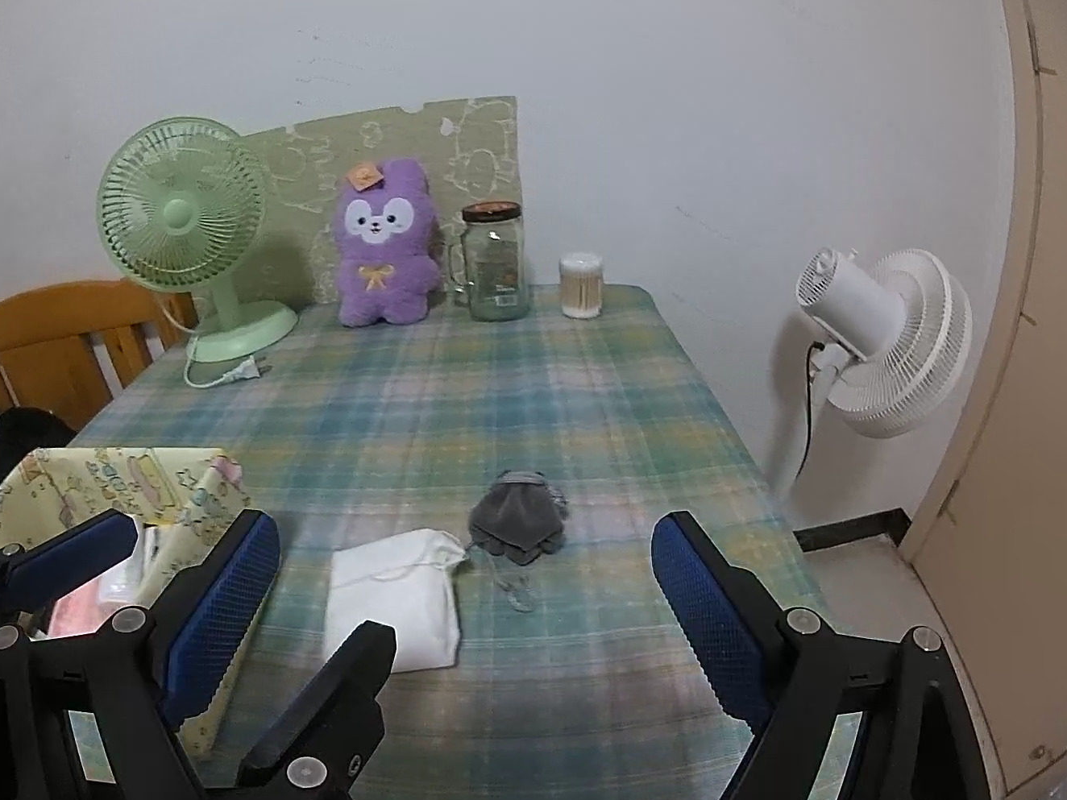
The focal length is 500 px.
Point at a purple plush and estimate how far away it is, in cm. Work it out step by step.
Position in the image: (384, 244)
Edges: (337, 245), (434, 240)
Size in pixels = sqrt((434 - 337)^2 + (245 - 240)^2) = 97 px
Real size ≈ 12.8 cm
Depth = focal length * real size / size in pixels = 500 * 12.8 / 97 = 66.0 cm
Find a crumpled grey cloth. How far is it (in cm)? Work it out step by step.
Position in the image: (517, 519)
Edges: (487, 493), (558, 550)
Size in pixels = sqrt((558 - 487)^2 + (550 - 493)^2) = 91 px
Real size ≈ 5.6 cm
Depth = focal length * real size / size in pixels = 500 * 5.6 / 91 = 30.8 cm
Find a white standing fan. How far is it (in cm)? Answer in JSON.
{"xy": [872, 341], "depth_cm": 50.3}
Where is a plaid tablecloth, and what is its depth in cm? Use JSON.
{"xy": [468, 390], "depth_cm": 48.2}
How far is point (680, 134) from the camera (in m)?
0.587
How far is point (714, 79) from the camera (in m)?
0.538
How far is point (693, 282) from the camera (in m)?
0.692
